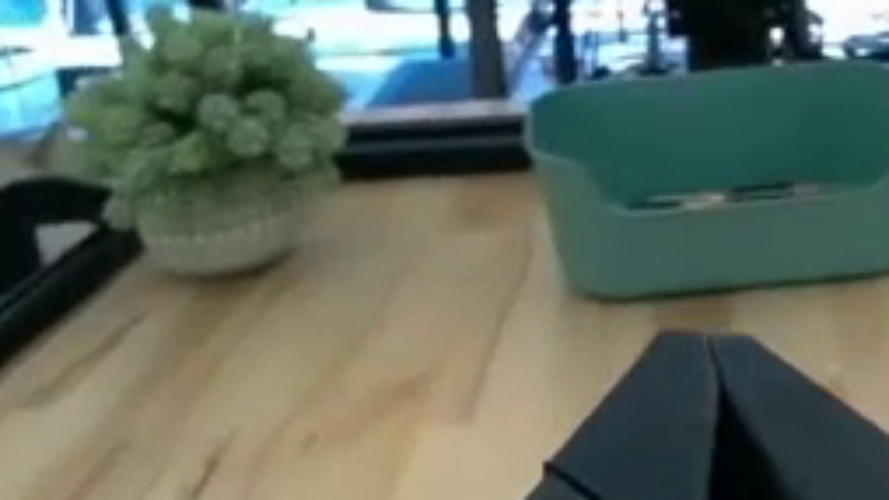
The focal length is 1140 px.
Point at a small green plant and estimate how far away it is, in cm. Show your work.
Position in the image: (204, 127)
Opposite edges: (68, 117), (337, 117)
Size in the image = 337 - 68 = 269 px
Actual size ~ 13.3 cm
Distance = focal length * actual size / size in the image = 1140 * 13.3 / 269 = 56.4 cm
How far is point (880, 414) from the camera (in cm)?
40.1
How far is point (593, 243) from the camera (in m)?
0.495
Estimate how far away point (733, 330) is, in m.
0.462
